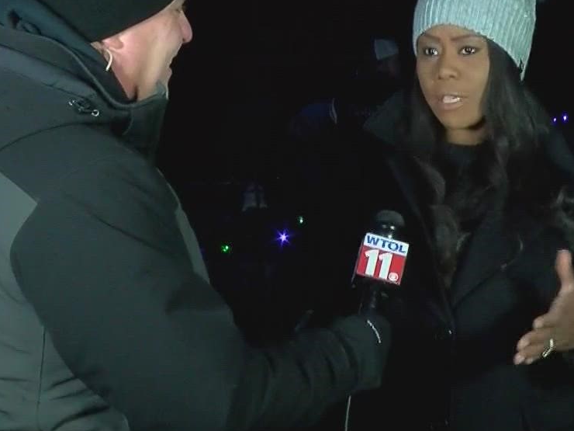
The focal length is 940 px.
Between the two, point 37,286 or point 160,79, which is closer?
point 37,286

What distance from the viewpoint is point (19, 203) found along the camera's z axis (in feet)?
5.85

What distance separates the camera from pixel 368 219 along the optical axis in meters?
2.90

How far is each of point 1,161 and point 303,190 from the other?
1441 millimetres

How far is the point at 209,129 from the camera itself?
1121 centimetres

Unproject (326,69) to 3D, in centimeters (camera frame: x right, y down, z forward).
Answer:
(43, -155, 1006)

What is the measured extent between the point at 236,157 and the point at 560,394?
6.86 meters

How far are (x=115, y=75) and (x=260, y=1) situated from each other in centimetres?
840

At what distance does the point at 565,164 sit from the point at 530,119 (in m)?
0.22

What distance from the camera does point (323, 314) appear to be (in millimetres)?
2938

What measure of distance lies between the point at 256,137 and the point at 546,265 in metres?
6.23

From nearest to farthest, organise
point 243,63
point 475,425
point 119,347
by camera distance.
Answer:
point 119,347, point 475,425, point 243,63

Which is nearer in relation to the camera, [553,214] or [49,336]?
[49,336]

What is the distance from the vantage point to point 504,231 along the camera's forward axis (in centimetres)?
275

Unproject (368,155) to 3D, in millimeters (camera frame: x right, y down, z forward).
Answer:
(256, -188, 2957)

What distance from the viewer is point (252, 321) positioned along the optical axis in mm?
7045

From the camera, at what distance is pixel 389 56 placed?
4.27 m

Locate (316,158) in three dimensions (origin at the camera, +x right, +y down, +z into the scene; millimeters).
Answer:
(102, -190, 3179)

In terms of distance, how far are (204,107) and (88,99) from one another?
940cm

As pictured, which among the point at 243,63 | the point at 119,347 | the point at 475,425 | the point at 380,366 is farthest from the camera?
the point at 243,63

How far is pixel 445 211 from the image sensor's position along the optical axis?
291 cm

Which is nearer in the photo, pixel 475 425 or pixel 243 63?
pixel 475 425

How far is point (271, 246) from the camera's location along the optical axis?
7096 millimetres
